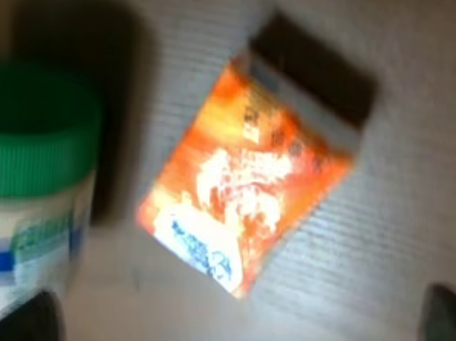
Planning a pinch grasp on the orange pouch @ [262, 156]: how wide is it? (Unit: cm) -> 4.6
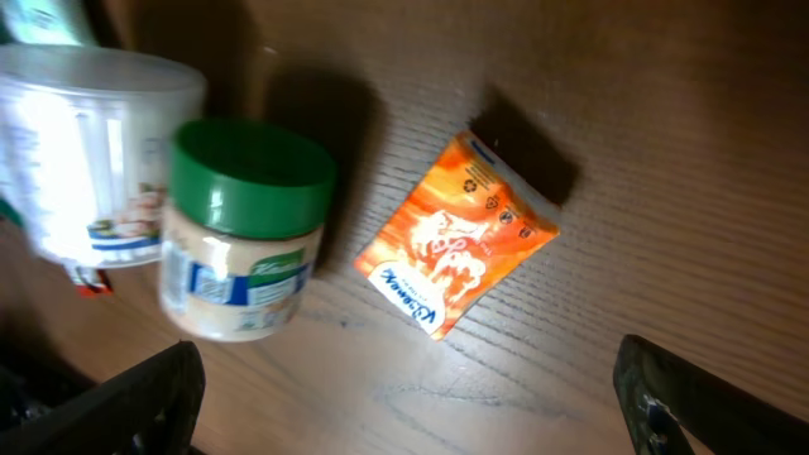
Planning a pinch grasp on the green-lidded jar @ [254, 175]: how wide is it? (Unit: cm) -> 6.1
